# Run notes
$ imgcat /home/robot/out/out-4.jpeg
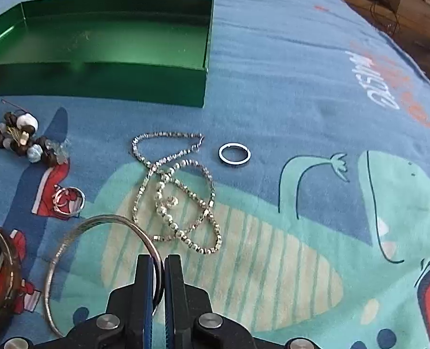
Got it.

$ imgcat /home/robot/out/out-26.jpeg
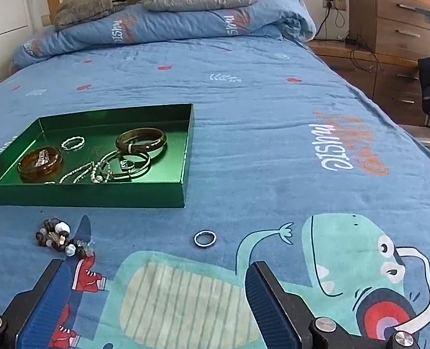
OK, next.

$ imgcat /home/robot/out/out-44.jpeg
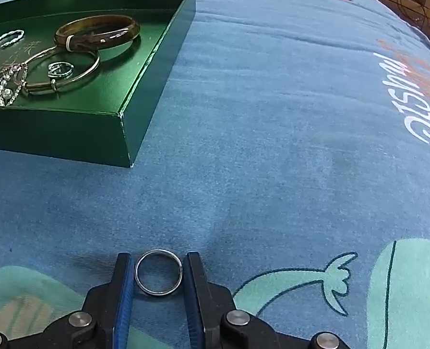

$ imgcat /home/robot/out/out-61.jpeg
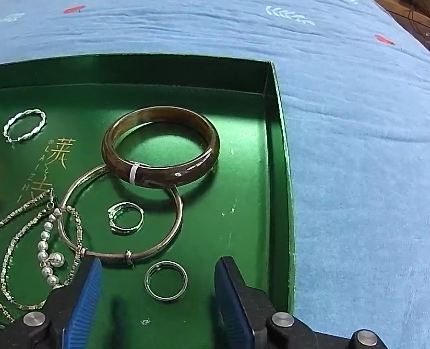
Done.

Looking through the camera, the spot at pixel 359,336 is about 7.2cm away.
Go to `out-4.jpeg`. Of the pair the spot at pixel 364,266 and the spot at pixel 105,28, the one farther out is the spot at pixel 105,28.
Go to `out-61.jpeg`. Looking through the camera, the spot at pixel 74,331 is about 7.0cm away.
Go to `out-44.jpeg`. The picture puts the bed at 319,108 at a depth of 18.8cm.
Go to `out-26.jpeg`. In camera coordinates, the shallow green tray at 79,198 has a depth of 31.4cm.
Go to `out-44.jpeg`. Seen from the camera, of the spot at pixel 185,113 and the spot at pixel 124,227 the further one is the spot at pixel 185,113.
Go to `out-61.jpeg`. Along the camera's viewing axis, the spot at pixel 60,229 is 14.2cm out.
